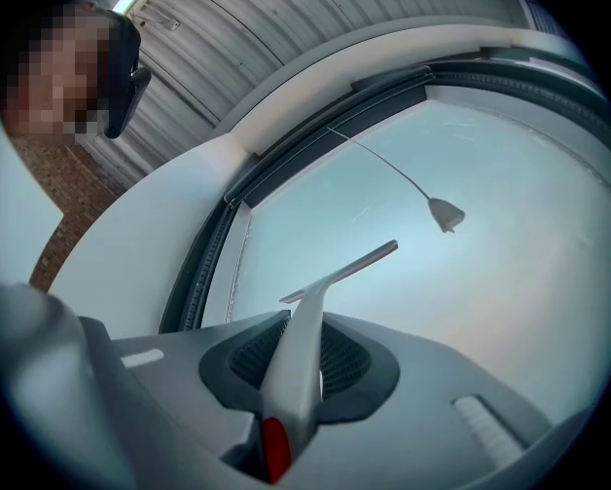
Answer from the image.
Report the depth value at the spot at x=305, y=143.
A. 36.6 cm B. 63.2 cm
A

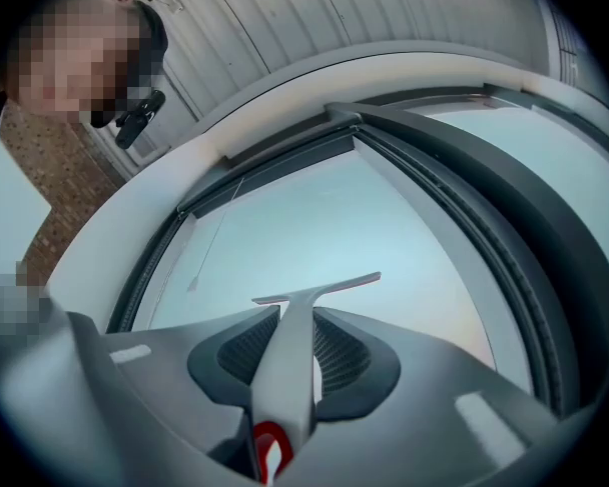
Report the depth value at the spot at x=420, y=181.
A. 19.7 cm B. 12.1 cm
A

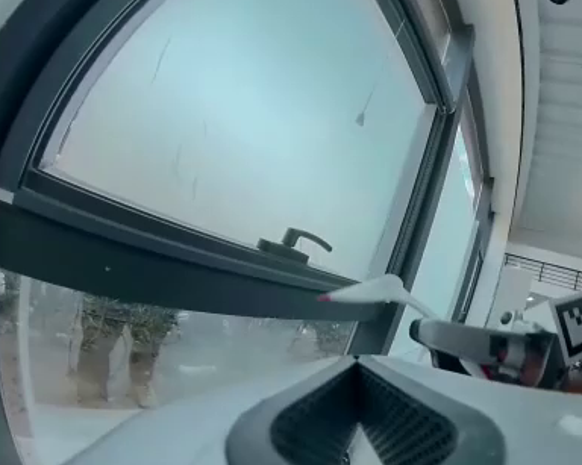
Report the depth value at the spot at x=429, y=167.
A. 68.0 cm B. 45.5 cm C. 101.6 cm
A

